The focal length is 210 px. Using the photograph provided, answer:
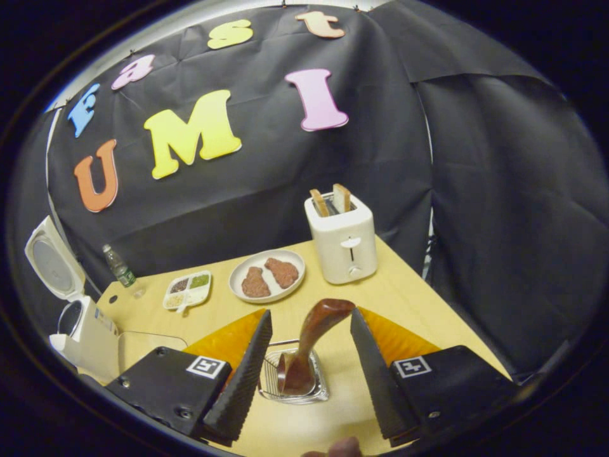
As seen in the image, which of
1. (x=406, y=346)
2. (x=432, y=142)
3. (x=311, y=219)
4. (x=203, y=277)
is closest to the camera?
(x=406, y=346)

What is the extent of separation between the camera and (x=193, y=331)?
346mm

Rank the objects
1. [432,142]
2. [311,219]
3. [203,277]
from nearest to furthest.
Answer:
[311,219]
[203,277]
[432,142]

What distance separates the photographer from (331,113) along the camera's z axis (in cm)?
59.4

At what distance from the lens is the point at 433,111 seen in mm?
546

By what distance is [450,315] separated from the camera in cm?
25.0

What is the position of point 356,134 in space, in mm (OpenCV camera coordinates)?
(182, -375, 637)

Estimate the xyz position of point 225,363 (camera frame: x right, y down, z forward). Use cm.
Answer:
(-3.5, 6.6, 6.6)

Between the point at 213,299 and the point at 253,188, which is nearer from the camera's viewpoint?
the point at 213,299

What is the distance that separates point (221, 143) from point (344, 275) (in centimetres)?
58.9

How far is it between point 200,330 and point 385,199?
0.756 m

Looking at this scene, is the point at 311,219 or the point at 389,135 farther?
the point at 389,135

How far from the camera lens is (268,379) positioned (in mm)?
219

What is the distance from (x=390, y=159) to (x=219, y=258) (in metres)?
0.758

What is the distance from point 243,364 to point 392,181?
78.6cm

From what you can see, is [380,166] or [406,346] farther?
[380,166]

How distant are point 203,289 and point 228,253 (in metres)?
0.246

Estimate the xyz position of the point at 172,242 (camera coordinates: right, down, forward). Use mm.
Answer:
(-492, 55, 647)

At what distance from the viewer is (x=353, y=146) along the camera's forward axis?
2.135 feet

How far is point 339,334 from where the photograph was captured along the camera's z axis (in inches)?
11.54

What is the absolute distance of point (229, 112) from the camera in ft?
1.836

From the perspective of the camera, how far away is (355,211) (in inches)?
14.68
